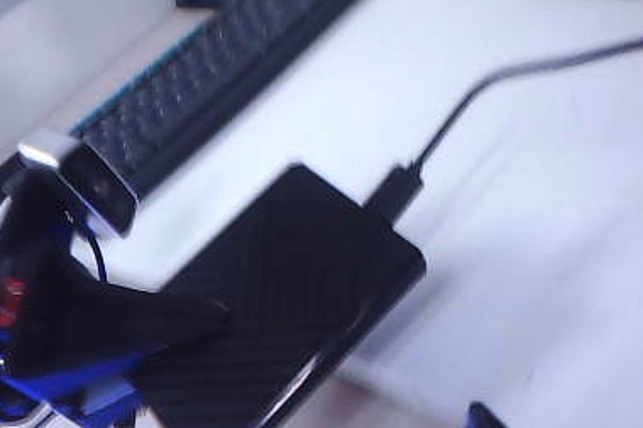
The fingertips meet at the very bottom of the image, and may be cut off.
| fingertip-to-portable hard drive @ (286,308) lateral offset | right 0.023 m |
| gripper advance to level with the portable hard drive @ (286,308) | 0.157 m |
